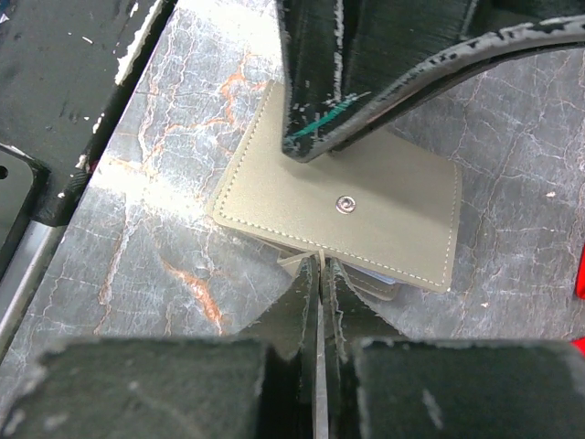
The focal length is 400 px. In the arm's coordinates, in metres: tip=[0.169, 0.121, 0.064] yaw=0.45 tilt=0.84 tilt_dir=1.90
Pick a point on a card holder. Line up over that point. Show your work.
Card holder: at (361, 205)
Where the gripper would land: (307, 246)
Error right in the picture ≈ 0.020 m
Error up in the picture ≈ 0.021 m
Picture right, in the arm's axes = (cos(yaw), sin(yaw)) = (cos(0.45), sin(0.45)) = (0.900, 0.435)
Picture up, in the arm's axes = (-sin(yaw), cos(yaw)) = (-0.435, 0.900)
Move = error right · picture right + error up · picture up = 0.020 · (0.900, 0.435) + 0.021 · (-0.435, 0.900) = (0.009, 0.028) m
Goal = tip + move = (0.169, 0.121) + (0.009, 0.028) = (0.178, 0.149) m
Distance to move = √(0.009² + 0.028²) = 0.029 m
Lined up before moving (within 0.02 m)? 0.029 ≥ 0.02, so no
